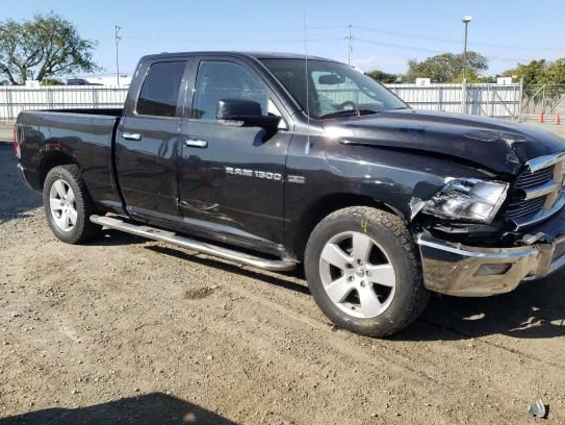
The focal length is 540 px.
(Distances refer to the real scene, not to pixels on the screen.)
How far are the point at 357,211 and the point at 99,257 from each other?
3.07 m

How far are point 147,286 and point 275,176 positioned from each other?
1.58m

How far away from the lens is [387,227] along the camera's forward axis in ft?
11.2

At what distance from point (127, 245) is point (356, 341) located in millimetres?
3190

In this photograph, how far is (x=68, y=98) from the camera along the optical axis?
29.6m

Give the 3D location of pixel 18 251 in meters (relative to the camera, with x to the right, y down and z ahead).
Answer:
(-2.75, 0.40, 5.73)

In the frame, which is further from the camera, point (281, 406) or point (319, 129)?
point (319, 129)

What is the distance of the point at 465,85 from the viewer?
2716 centimetres

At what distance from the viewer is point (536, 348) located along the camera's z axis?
3526 millimetres

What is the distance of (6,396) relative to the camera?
121 inches

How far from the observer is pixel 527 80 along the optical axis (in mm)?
59469

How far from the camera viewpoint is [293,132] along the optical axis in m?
3.96

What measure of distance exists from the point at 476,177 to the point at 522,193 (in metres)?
0.38

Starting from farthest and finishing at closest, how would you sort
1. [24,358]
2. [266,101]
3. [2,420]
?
[266,101] → [24,358] → [2,420]

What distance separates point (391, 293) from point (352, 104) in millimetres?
1714

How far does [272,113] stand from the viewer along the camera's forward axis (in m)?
4.12

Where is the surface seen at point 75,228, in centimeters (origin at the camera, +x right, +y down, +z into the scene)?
(-221, 17, 586)

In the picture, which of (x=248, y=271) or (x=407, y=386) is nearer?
(x=407, y=386)

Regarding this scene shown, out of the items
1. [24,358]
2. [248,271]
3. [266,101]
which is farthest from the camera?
[248,271]

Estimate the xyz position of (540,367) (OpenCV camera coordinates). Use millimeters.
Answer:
(1563, 935, 3292)

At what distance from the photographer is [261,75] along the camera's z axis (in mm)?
4231

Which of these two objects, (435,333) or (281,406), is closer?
(281,406)

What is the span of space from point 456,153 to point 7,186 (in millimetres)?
8494
